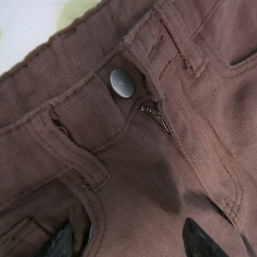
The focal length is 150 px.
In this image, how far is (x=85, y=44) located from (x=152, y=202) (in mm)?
102

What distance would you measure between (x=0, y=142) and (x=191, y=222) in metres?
0.110

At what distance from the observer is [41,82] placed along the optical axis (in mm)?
82

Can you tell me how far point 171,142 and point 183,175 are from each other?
2.5cm

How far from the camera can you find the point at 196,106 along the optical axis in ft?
0.372

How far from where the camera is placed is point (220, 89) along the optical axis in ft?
0.401

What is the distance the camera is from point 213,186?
116 mm

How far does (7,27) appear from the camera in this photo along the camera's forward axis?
82mm

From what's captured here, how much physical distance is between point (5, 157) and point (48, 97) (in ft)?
0.116

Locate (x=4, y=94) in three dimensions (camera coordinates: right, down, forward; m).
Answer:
(-0.065, -0.016, 0.078)

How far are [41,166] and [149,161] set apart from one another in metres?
0.063

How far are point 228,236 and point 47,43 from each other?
0.186 m

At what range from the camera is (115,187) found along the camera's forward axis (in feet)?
0.306

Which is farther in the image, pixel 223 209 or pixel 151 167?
pixel 223 209

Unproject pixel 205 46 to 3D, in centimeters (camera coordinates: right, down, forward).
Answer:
(5.8, -5.7, 11.4)

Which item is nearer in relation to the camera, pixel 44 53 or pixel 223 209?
pixel 44 53

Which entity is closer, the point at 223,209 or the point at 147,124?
the point at 147,124

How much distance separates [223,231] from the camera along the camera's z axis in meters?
0.116

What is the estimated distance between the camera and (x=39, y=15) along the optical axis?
0.088 m

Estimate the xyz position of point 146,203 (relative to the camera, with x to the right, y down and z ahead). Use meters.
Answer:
(0.012, 0.047, 0.095)

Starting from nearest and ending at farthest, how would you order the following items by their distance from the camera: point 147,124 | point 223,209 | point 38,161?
point 38,161 < point 147,124 < point 223,209

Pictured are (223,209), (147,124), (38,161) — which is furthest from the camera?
(223,209)

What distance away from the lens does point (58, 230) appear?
79mm
